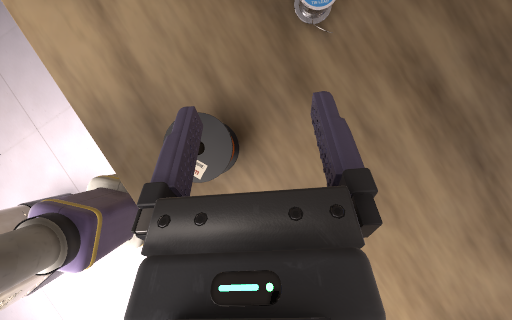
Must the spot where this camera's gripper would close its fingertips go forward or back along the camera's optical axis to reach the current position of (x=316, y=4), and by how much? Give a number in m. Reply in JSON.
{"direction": "forward", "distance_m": 0.132}

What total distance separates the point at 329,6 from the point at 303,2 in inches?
2.06

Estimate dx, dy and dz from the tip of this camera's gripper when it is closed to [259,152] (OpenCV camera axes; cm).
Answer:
(0.6, 2.0, 17.5)

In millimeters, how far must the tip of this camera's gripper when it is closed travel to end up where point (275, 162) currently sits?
181

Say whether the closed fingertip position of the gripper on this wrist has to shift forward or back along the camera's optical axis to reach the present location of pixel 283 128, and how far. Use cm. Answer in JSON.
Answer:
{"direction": "forward", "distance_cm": 17.2}

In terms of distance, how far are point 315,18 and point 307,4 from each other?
34 mm

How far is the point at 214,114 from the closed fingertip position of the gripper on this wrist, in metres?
0.187

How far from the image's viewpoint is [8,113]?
1339 mm

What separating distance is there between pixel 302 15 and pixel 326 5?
3.9cm

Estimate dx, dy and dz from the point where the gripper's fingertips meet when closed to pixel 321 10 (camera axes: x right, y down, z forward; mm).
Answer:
(88, -166, 145)

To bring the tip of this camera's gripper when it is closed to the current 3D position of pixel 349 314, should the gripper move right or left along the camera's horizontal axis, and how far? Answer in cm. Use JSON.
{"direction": "right", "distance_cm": 2.4}

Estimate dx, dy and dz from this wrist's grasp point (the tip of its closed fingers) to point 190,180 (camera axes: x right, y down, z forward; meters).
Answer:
(-0.033, 0.042, -0.018)

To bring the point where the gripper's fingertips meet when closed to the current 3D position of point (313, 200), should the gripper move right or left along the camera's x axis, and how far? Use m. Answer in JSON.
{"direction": "right", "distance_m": 0.020}

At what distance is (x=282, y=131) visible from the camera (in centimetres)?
29.9

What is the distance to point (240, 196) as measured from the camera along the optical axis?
2.84 inches

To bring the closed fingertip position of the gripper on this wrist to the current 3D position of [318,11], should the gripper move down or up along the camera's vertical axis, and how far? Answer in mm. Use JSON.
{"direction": "up", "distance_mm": 165}

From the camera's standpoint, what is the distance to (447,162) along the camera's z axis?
0.963ft

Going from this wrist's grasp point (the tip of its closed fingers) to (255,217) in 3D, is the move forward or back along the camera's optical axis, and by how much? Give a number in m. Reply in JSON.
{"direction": "back", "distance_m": 0.060}

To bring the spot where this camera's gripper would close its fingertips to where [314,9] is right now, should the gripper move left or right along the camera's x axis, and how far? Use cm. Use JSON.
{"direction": "right", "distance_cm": 7.5}

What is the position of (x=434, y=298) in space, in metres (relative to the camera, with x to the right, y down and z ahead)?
(0.263, 0.204, 0.304)
